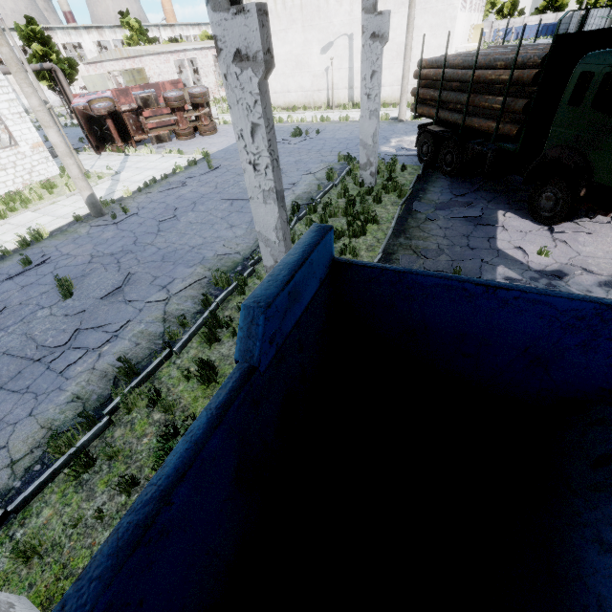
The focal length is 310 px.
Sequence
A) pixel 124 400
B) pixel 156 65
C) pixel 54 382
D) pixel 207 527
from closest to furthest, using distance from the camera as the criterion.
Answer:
1. pixel 207 527
2. pixel 124 400
3. pixel 54 382
4. pixel 156 65

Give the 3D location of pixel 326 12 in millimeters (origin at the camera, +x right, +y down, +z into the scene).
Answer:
(1469, -20937, 21859)

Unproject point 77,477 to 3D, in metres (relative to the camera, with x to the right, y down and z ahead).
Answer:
(-3.30, 2.48, 4.42)

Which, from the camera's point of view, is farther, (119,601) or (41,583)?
(41,583)

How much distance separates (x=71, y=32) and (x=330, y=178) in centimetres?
6690

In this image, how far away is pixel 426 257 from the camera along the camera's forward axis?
7.75m

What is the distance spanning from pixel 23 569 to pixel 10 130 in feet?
68.3

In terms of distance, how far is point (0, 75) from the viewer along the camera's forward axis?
14.9 m

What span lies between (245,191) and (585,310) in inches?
485

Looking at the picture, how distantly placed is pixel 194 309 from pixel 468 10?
35.6 metres

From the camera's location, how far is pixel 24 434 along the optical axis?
5.07 metres

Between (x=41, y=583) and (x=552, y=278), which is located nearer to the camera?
(x=41, y=583)

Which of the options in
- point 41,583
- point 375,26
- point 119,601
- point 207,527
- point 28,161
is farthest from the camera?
point 28,161

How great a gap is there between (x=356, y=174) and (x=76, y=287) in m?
9.91

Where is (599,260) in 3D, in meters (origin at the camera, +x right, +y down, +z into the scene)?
(6.73, -1.04, 7.02)

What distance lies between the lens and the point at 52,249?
10.3 meters

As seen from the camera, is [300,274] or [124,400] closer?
[300,274]

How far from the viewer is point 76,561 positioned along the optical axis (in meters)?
3.69

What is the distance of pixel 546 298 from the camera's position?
209 cm

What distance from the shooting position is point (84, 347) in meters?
6.47

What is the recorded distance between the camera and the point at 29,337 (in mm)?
6953

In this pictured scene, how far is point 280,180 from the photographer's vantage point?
5.49 metres

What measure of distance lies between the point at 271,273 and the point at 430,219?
8465mm
